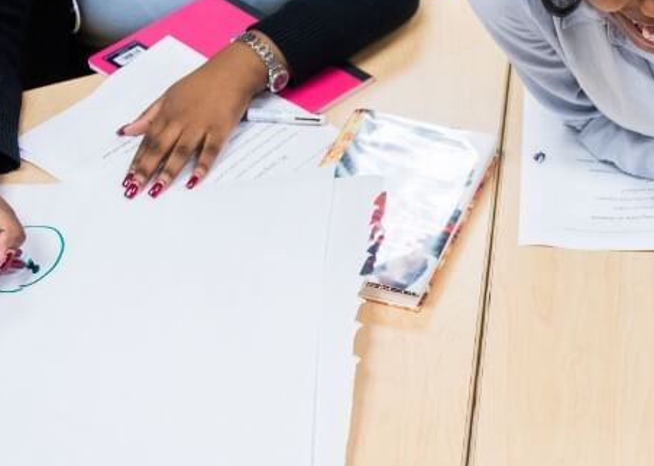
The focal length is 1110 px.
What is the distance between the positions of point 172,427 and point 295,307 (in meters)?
0.16

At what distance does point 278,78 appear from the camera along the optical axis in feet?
4.32

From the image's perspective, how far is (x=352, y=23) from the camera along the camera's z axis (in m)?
1.35

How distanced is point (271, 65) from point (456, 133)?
0.24 meters

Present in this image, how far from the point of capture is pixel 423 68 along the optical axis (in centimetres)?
136

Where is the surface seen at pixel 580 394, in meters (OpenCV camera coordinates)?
(0.23, 0.15, 0.98)

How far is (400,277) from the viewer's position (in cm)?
109

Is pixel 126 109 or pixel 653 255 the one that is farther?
pixel 126 109

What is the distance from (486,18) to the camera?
1.19 m

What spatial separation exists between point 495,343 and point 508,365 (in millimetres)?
28

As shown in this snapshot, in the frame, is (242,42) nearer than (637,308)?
No

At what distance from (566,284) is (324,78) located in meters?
0.44

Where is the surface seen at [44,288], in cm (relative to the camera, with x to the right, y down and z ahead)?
(-27, 6, 112)

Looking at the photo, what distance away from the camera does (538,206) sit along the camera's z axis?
1.16 metres

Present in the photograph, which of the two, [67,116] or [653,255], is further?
[67,116]

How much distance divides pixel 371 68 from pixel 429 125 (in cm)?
15

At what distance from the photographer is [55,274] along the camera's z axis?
1131 millimetres

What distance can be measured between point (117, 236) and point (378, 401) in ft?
1.11

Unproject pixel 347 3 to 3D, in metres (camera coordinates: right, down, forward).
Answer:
(0.03, -0.28, 1.36)

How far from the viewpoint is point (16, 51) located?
4.66 feet

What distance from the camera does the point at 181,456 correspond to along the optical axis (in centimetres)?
95
